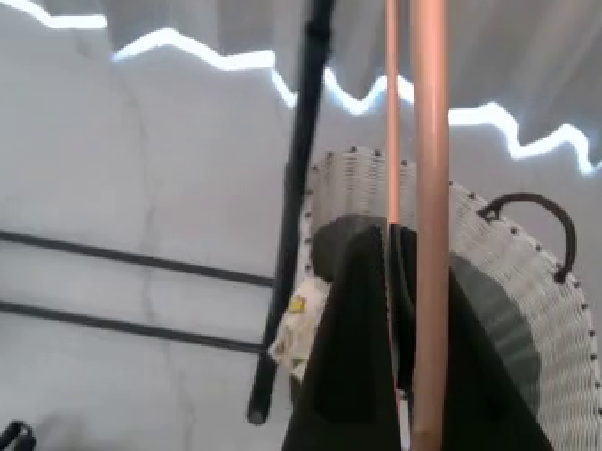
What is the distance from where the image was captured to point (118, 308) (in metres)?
1.137

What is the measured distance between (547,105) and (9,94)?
1219mm

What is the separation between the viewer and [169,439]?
1032 mm

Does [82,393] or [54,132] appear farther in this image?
[54,132]

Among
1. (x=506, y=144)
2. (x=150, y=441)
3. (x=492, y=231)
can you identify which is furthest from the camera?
(x=506, y=144)

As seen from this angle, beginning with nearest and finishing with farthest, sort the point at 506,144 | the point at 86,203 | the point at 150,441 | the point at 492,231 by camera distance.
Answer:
1. the point at 492,231
2. the point at 150,441
3. the point at 86,203
4. the point at 506,144

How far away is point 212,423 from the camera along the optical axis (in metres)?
1.052

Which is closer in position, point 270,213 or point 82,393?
point 82,393

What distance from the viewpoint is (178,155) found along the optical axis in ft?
4.326

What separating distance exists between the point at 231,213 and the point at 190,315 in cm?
24.3

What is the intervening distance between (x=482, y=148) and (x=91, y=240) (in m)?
0.916

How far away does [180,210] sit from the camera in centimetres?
125.6

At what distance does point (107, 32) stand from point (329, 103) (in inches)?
21.00

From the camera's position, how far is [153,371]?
3.558ft

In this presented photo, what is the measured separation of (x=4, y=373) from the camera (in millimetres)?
1056

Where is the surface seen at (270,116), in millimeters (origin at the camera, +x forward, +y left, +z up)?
(1392, 69, 258)

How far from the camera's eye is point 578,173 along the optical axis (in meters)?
1.388

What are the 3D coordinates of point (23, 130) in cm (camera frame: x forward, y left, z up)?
(130.6, 60.1, 20.5)

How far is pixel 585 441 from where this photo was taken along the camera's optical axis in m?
0.686

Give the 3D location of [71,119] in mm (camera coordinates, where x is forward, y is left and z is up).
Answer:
(1332, 507, 234)

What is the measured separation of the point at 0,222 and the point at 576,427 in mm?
1110

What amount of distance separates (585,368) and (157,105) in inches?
41.85
